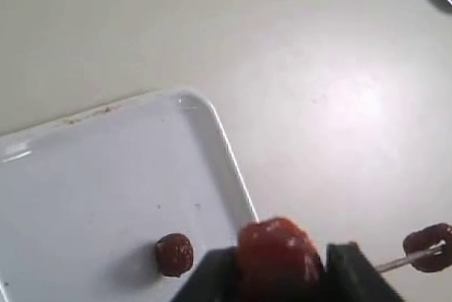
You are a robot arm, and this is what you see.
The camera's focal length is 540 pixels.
Prompt: From this vantage point, how far off is the white tray @ (58,179)?
Options: 321 millimeters | 80 millimeters | 40 millimeters | 160 millimeters
Response: 321 millimeters

Prompt: distance left right from fingers to the white tray @ (58,179)?
Options: 130 millimeters right | 130 millimeters left
Response: 130 millimeters left

